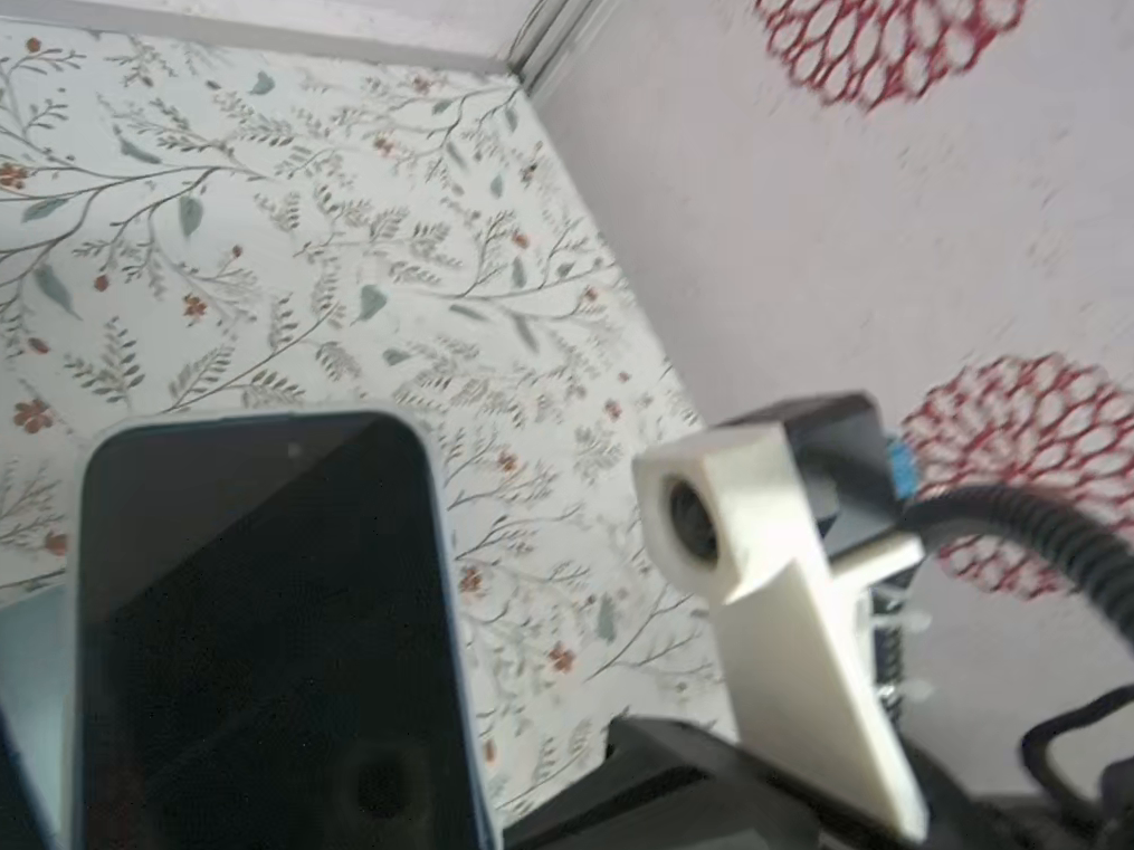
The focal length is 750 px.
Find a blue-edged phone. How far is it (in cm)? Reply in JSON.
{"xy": [274, 755], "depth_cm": 13.9}
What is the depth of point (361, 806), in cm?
13.7
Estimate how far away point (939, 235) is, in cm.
55.7
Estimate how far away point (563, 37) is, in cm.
71.4
